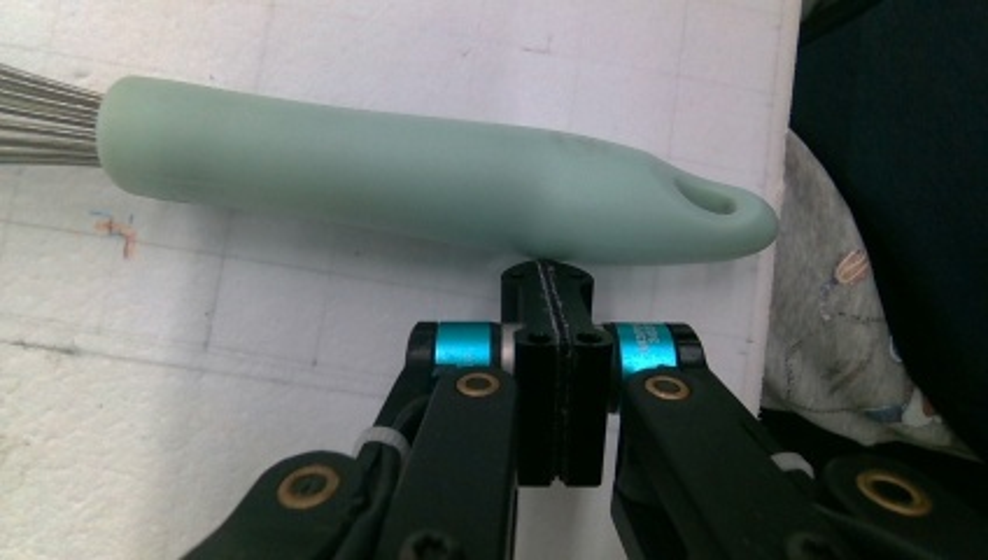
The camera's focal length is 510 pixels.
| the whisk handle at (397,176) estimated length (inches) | 5.0 |
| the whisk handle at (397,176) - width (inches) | 0.9 |
